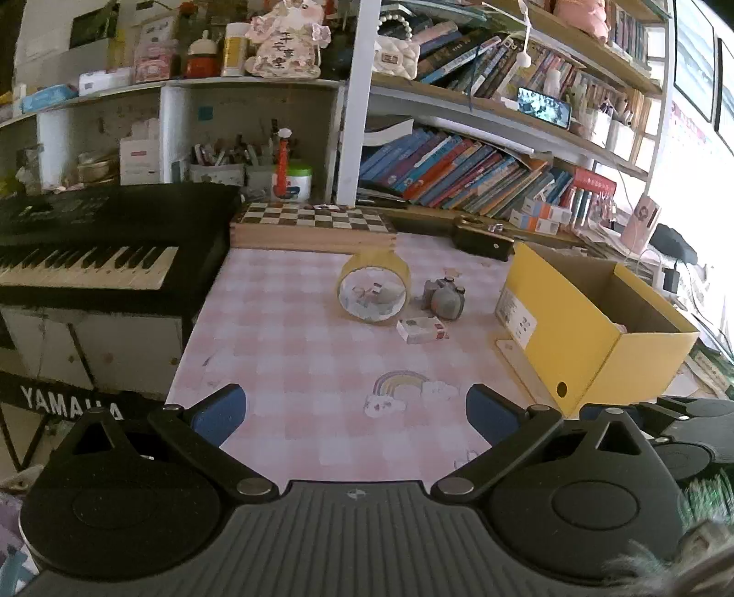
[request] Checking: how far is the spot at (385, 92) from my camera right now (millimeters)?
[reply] 696 mm
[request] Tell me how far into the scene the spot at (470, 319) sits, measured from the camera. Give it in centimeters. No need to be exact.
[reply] 46 cm
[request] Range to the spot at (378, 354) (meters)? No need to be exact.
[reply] 0.38 m
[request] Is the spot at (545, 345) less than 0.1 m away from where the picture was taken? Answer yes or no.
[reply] no
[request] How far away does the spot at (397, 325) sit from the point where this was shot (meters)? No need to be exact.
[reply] 0.42 m
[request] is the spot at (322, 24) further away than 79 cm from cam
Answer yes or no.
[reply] no
